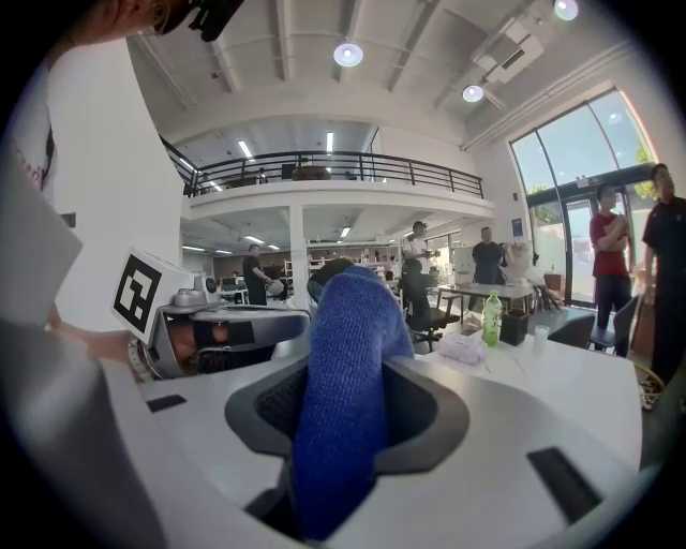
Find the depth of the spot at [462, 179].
3.654 m
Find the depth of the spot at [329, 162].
3.431 m
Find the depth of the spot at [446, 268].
5.420 m
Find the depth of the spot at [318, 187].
2.896 m
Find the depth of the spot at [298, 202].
2.935 m
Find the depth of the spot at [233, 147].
4.160 m
